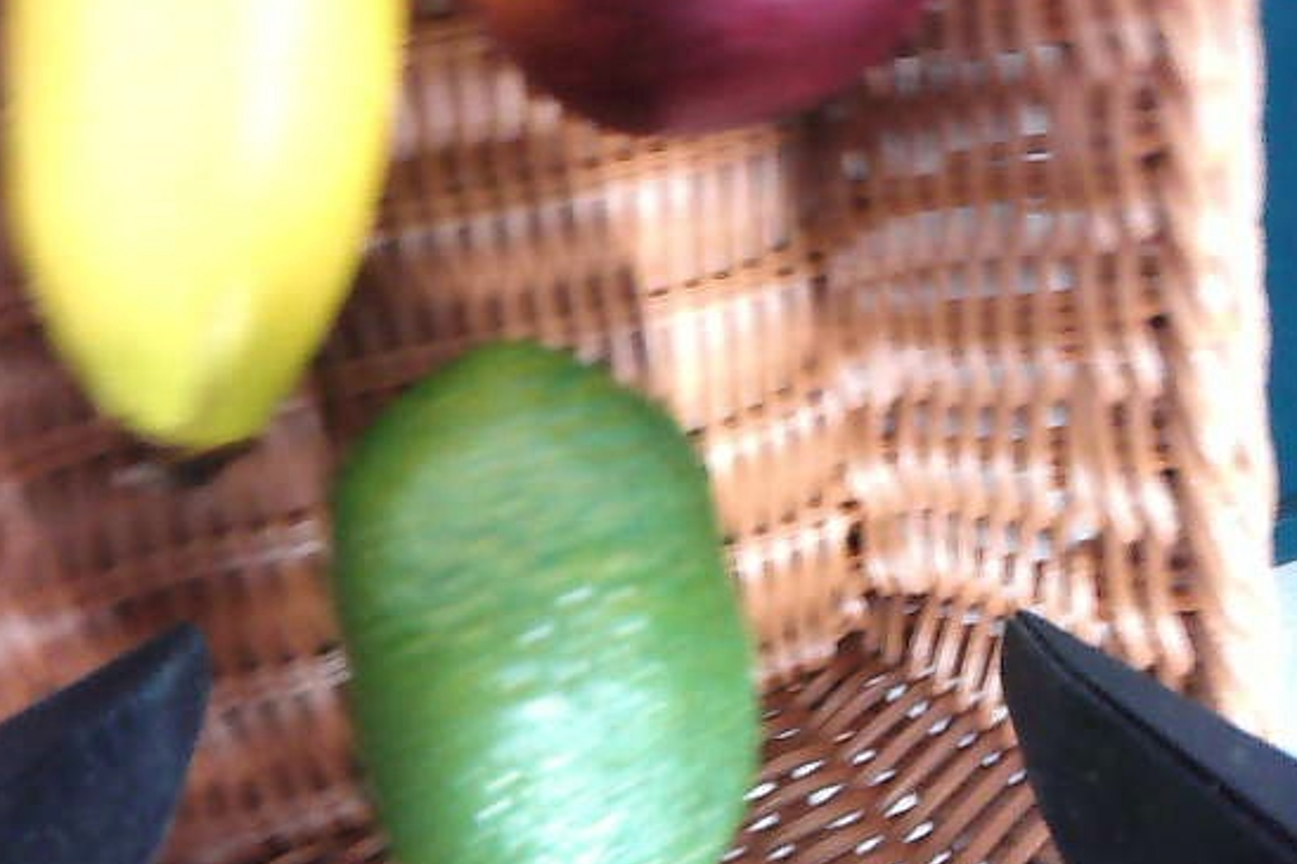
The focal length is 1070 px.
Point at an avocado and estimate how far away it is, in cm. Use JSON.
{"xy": [557, 708], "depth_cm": 12.0}
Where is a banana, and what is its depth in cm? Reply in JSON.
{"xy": [204, 8], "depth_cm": 11.1}
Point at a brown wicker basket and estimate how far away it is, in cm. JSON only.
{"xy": [947, 316], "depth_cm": 15.6}
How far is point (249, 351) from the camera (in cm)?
12.6
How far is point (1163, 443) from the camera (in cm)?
13.7
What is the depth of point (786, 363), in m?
0.176
